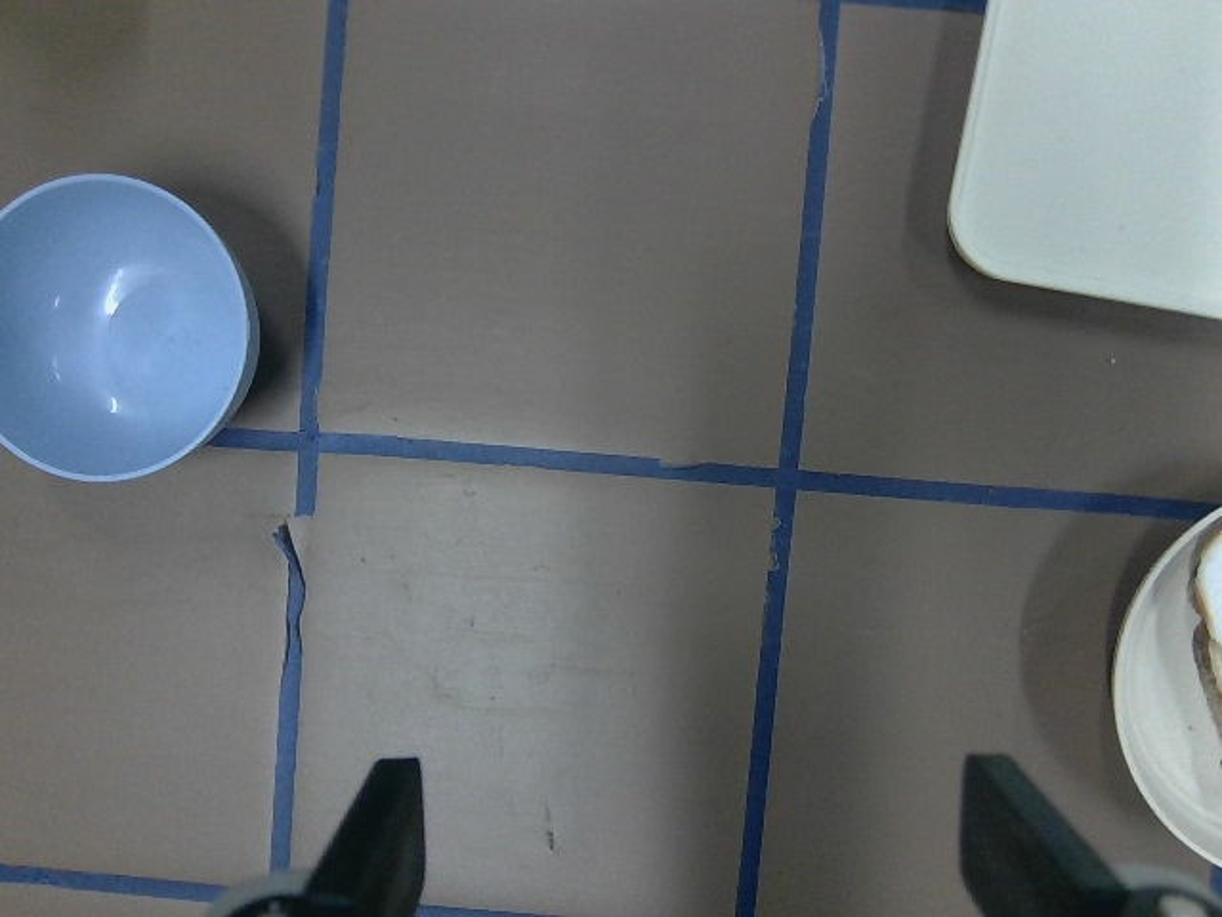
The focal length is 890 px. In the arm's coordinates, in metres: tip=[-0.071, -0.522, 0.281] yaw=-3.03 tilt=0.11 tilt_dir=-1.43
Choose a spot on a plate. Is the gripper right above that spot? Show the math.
Plate: pixel (1165, 725)
Going straight down, the gripper lands at: (648, 573)
Gap right in the image ≈ 0.256 m
Gap up in the image ≈ -0.080 m
Image right, in the arm's axes = (cos(yaw), sin(yaw)) = (cos(-3.03), sin(-3.03)) = (-0.994, -0.111)
Image up, in the arm's axes = (-sin(yaw), cos(yaw)) = (0.111, -0.994)
Move = gap right × image right + gap up × image up = 0.256 × (-0.994, -0.111) + (-0.080) × (0.111, -0.994) = (-0.263, 0.051) m
Goal = tip + move = (-0.071, -0.522) + (-0.263, 0.051) = (-0.334, -0.471) m
Length of the move = √((-0.263)² + 0.051²) = 0.268 m
Lined up (within 0.02 m)? 0.268 ≥ 0.02, so no
